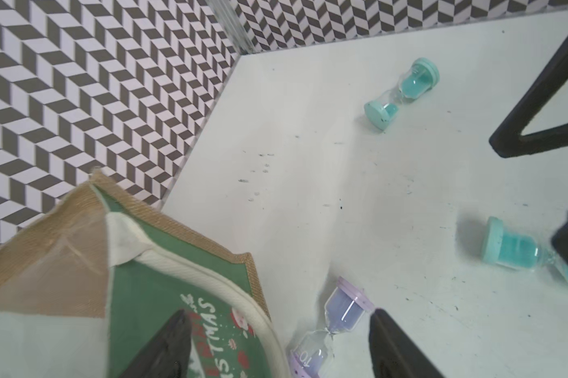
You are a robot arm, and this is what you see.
Query: To get my fingers lined up with the plastic end cap at [492, 244], which way and how far do I move sideways?
Result: right: 217 millimeters
Query: In the approach direction, what's the distance between the fingertips and the plastic end cap at [492, 244]?
Result: 130 millimeters
